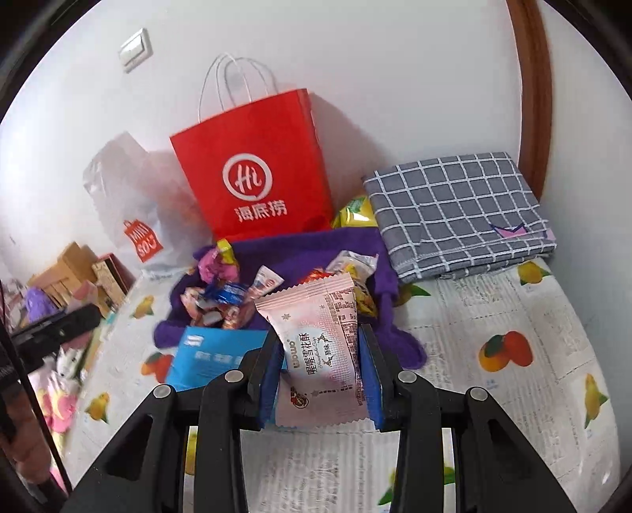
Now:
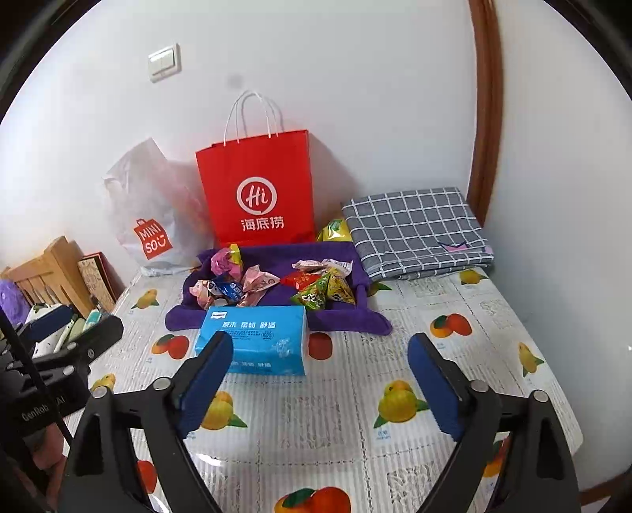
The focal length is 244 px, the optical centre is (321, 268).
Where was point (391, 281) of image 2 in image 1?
[429, 281]
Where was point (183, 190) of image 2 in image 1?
[170, 182]
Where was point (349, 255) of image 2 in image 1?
[373, 246]
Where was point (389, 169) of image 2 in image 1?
[420, 130]
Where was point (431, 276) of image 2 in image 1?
[483, 272]
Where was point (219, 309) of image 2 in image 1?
[197, 331]
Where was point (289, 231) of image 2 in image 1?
[297, 217]
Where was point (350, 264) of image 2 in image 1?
[374, 259]
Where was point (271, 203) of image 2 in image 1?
[267, 185]
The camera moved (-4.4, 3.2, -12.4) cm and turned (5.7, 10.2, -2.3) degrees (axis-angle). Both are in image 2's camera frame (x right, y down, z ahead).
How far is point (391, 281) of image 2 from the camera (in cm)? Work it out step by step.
Same point in image 1: (429, 281)
Lens distortion: too large to triangulate
Depth by eye: about 46.7 cm
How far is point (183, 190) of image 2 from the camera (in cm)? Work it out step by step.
Same point in image 1: (170, 182)
Lens distortion: too large to triangulate
Depth by eye: about 47.2 cm
